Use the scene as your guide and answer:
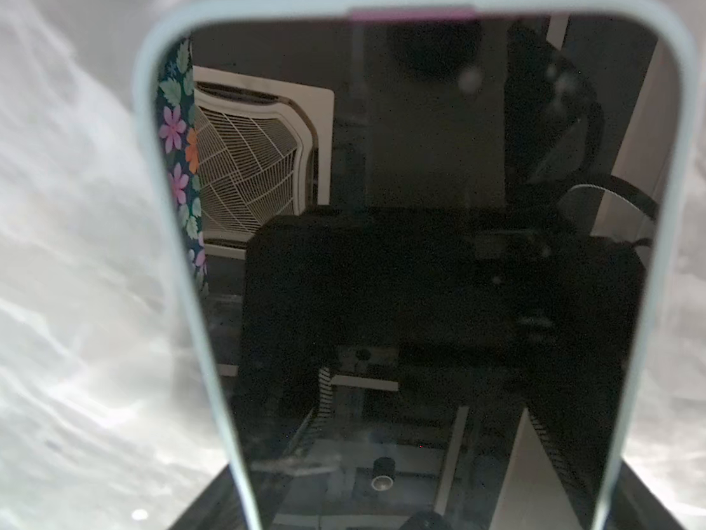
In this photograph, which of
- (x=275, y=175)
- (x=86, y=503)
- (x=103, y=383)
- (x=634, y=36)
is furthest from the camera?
(x=86, y=503)

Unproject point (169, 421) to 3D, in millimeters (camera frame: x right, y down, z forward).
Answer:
(-41, 33, 110)

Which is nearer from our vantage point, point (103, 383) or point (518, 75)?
point (518, 75)

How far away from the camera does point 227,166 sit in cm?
8.0

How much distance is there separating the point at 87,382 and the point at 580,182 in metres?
0.11

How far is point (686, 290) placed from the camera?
0.240 ft

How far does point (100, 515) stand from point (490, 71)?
0.459 ft

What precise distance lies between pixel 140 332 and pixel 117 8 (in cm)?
5.8

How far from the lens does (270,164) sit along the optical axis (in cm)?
7.7

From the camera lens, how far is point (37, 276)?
0.318ft

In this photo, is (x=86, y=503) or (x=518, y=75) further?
(x=86, y=503)

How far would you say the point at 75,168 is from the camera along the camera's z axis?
85mm

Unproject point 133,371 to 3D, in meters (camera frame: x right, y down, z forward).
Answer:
(-0.046, 0.021, 0.104)

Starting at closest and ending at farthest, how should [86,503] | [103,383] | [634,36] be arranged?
1. [634,36]
2. [103,383]
3. [86,503]

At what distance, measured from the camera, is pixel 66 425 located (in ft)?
0.38

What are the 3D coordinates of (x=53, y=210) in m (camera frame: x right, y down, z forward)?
(-0.054, -0.010, 0.089)

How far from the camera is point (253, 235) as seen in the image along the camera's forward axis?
83 millimetres

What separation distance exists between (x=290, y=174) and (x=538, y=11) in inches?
1.89

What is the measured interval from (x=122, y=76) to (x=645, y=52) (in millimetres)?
85

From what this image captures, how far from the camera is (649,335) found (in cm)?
7.9

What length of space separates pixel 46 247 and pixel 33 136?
0.02 metres

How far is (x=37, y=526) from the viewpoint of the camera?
5.32 inches

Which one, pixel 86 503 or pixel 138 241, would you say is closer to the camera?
pixel 138 241
